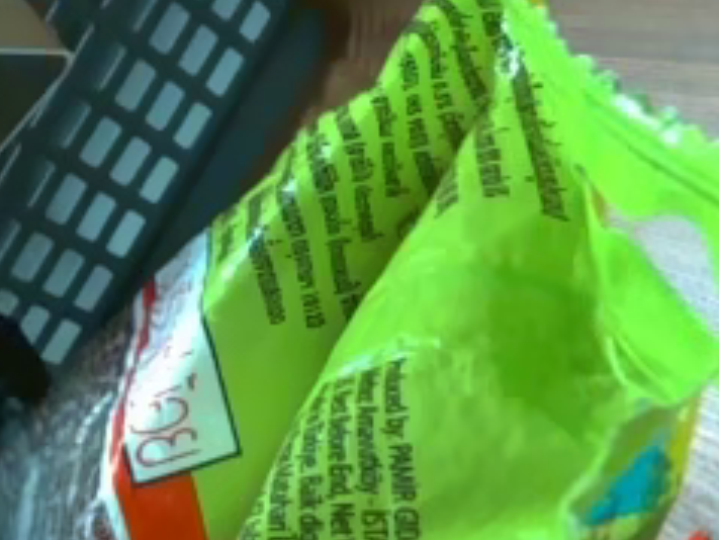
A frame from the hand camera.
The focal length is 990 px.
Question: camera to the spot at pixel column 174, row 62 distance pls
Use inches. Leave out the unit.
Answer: 20.9

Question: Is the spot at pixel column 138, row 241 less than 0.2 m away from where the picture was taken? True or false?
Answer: false

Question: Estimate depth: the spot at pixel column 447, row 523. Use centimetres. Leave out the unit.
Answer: 8.5

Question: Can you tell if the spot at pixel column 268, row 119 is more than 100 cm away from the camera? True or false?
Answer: false

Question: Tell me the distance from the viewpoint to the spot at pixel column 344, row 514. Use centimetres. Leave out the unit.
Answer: 8.7

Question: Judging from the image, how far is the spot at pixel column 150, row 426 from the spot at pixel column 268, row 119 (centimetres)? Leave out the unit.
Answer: 48.2

